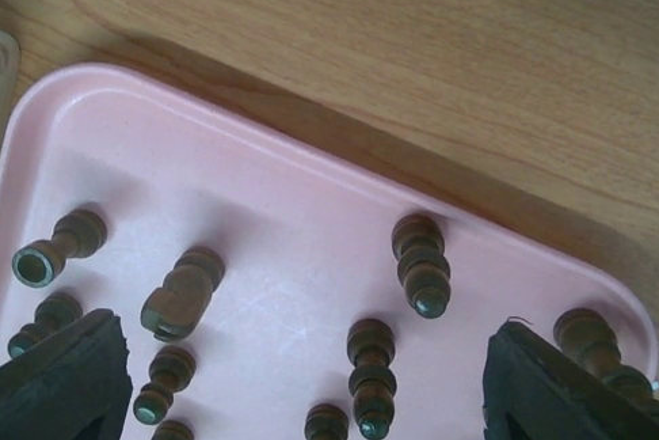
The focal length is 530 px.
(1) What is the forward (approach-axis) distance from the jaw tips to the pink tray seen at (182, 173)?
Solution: 0.087 m
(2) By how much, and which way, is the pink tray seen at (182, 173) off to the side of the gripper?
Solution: left 0.044 m
